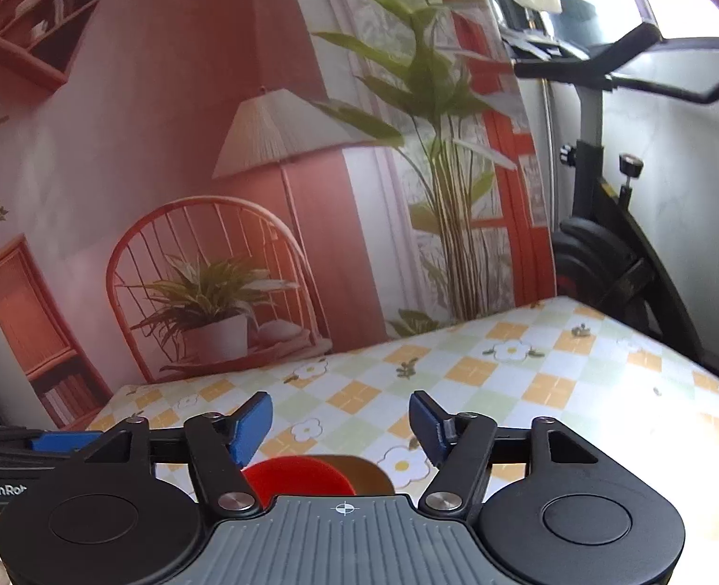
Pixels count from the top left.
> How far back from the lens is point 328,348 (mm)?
approx. 715 mm
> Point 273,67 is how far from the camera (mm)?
approx. 503 mm
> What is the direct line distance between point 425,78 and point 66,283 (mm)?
approx. 812 mm
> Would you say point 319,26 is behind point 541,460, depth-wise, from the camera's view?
yes
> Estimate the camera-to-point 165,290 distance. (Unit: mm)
approx. 608 mm
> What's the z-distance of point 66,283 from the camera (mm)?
approx. 537 mm
